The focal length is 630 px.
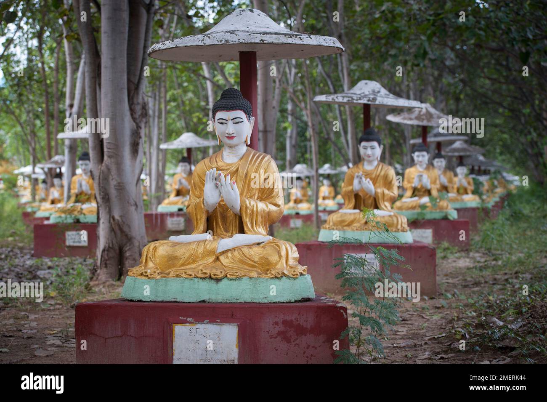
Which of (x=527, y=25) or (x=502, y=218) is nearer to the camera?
(x=527, y=25)

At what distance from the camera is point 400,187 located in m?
20.5

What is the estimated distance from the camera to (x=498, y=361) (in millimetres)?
4980

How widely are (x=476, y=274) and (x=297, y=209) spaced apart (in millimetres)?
10242

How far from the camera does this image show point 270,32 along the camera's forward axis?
498cm

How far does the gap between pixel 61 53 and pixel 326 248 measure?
17.0m

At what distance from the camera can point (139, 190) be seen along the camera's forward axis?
8.85 meters

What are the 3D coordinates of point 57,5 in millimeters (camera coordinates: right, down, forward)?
(-2768, -2496, 8094)

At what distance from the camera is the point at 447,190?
15.5m

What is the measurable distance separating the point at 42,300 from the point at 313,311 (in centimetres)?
435

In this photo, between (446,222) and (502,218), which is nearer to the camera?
(446,222)

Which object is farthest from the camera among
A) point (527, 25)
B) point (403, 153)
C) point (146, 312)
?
point (403, 153)

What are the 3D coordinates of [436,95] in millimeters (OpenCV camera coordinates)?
(4981, -3235, 19391)

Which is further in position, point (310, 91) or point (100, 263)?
point (310, 91)

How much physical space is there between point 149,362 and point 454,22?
806 centimetres

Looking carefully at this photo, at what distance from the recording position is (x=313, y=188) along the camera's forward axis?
1487 cm

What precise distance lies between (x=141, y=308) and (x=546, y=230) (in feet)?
36.8

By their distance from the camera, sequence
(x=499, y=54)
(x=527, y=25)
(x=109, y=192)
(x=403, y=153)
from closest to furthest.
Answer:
1. (x=109, y=192)
2. (x=527, y=25)
3. (x=499, y=54)
4. (x=403, y=153)

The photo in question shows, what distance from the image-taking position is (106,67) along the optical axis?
25.8 ft

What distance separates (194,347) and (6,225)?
14.6 m

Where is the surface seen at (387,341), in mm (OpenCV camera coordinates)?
(1086, 1341, 6043)

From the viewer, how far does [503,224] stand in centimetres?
1355

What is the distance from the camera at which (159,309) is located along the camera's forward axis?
4.73m
